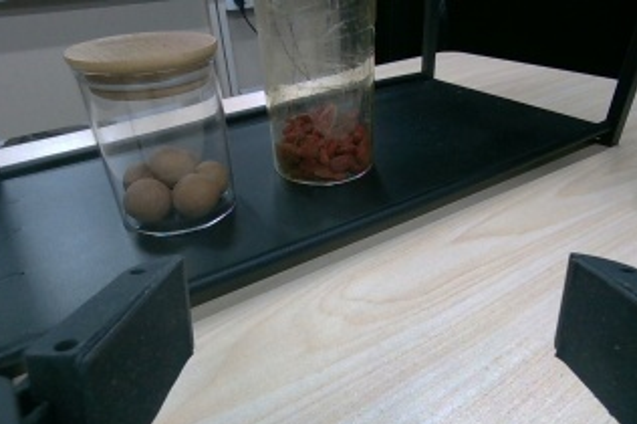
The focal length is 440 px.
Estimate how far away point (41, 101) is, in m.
1.358
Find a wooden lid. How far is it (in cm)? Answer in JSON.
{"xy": [144, 53], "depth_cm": 19.0}
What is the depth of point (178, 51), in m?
0.192
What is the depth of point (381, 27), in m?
1.345
